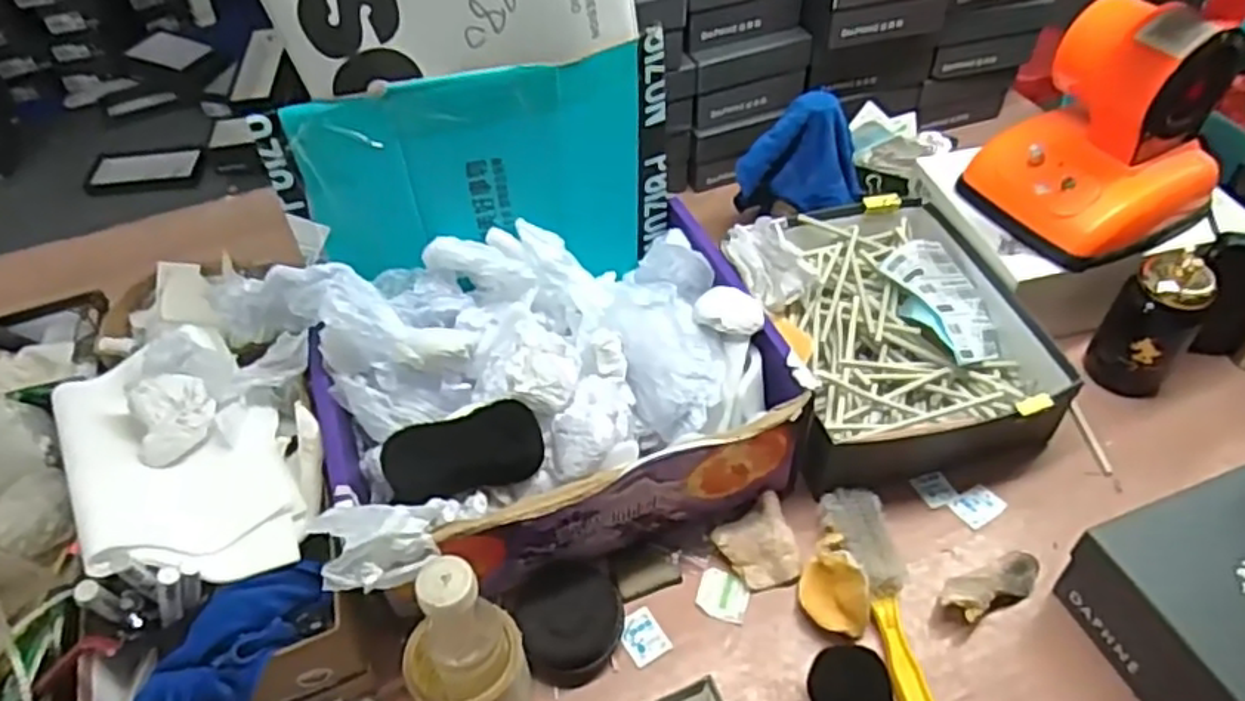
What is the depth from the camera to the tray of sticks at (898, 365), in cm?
87.5
